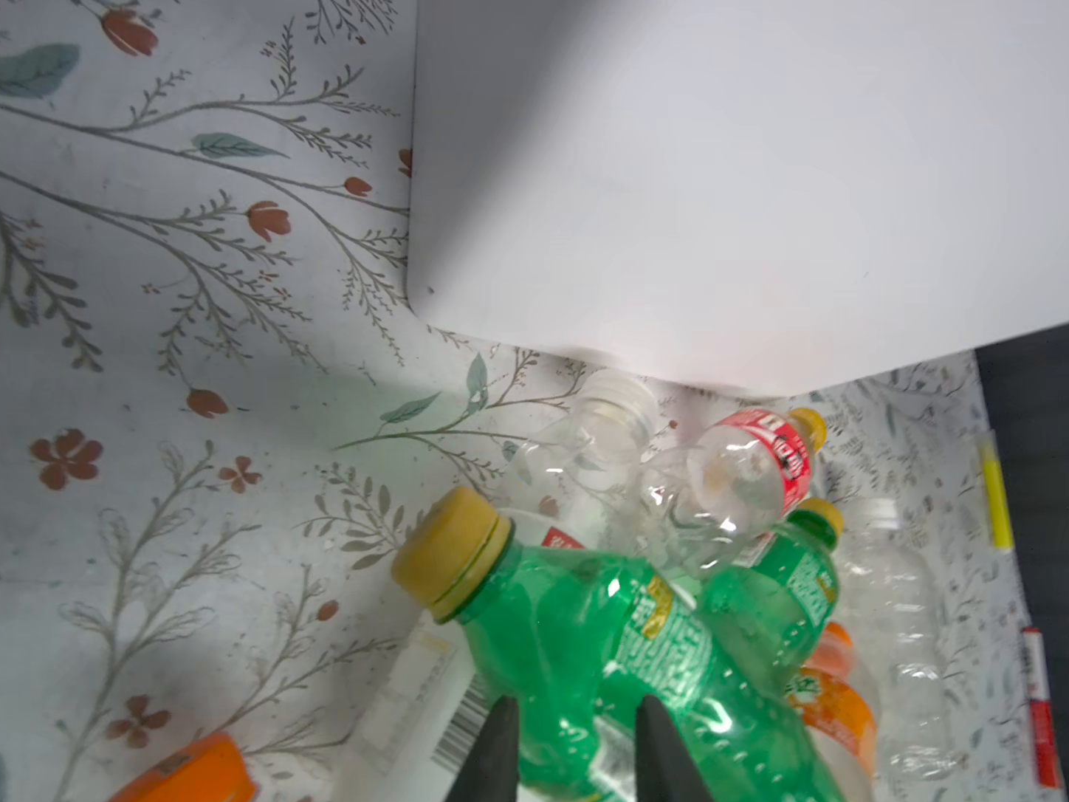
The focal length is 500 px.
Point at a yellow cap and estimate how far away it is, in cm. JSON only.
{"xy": [448, 555], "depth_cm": 12.3}
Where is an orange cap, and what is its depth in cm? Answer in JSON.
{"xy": [192, 792], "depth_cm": 12.8}
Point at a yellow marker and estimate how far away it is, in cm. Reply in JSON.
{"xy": [994, 484], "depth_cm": 57.0}
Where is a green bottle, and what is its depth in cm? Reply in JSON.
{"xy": [585, 638], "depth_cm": 12.5}
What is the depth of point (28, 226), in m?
0.160
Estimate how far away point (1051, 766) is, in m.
0.506
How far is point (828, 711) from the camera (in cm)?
24.5
